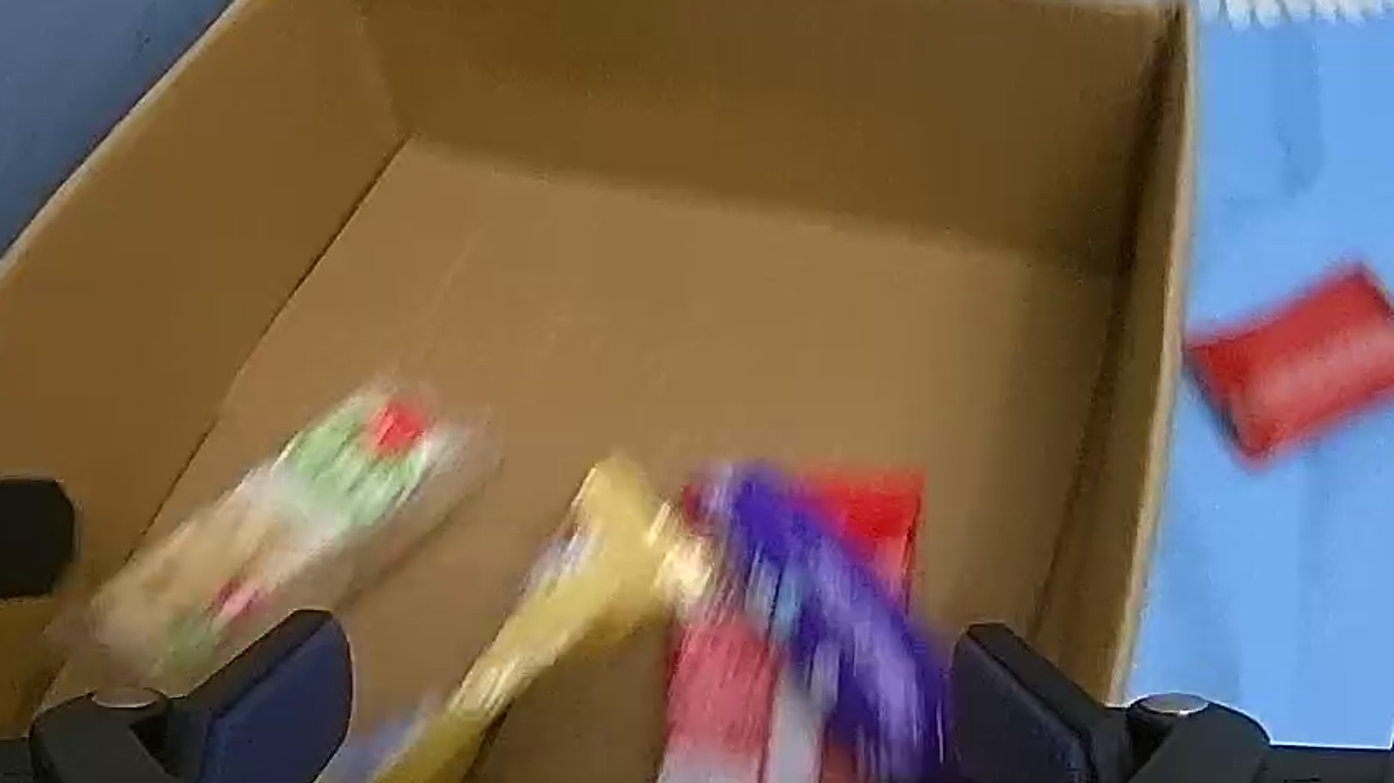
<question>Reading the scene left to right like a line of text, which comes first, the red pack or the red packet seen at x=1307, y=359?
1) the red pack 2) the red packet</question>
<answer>1) the red pack</answer>
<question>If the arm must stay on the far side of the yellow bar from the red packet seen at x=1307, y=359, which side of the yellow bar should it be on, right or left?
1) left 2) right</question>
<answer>1) left</answer>
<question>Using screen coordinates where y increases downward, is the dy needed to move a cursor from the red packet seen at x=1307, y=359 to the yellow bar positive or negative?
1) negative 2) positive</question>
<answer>2) positive</answer>
